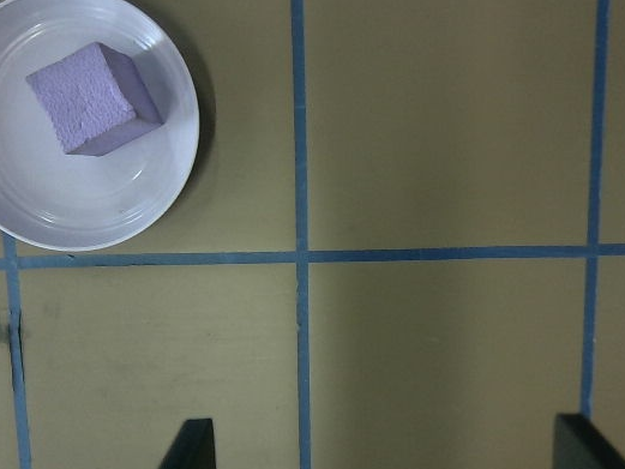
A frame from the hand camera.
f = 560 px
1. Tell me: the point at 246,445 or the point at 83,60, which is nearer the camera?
The point at 83,60
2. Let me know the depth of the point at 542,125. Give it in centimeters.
43.7 cm
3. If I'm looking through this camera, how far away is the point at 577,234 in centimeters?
44.7 cm
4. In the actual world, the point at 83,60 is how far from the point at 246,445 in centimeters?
32.9 cm
